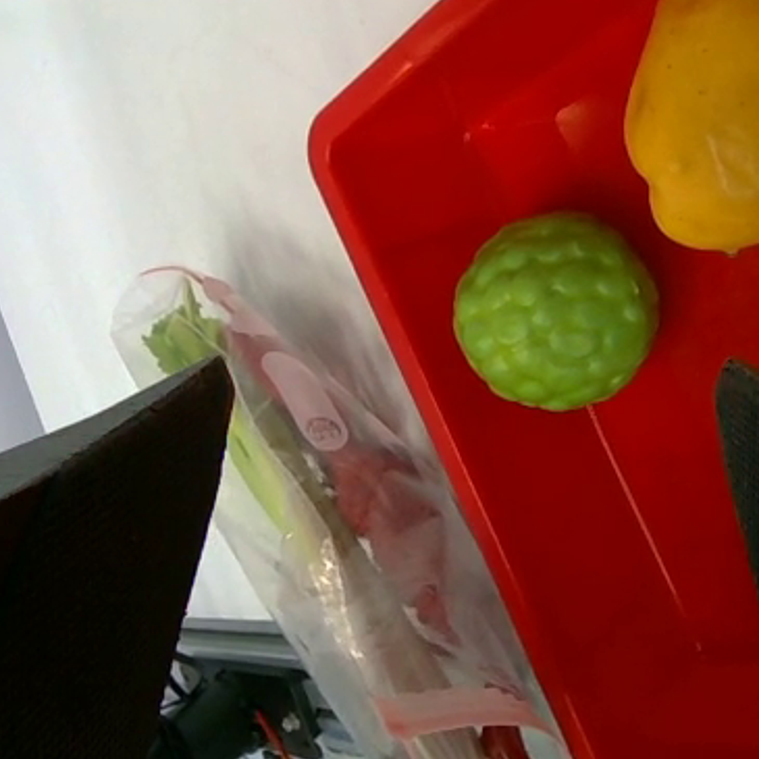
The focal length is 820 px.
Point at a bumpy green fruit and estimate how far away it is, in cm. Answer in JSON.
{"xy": [554, 306], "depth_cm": 29.0}
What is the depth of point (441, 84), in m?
0.322
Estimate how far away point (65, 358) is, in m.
0.782
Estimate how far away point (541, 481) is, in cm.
34.3
